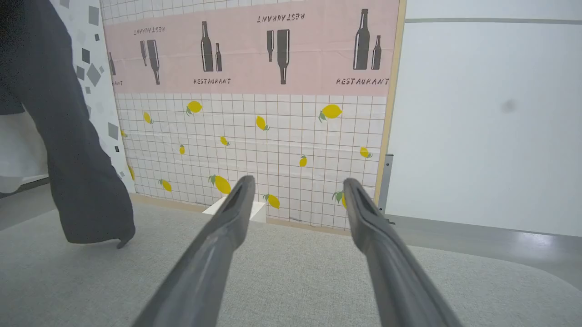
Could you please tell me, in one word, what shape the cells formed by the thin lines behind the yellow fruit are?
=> Square
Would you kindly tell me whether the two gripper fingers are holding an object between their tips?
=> No, they're empty.
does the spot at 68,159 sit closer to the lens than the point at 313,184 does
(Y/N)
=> Y
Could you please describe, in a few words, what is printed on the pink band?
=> Dark bottles and the word "RESTAURANT".
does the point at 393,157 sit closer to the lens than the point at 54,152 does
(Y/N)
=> N
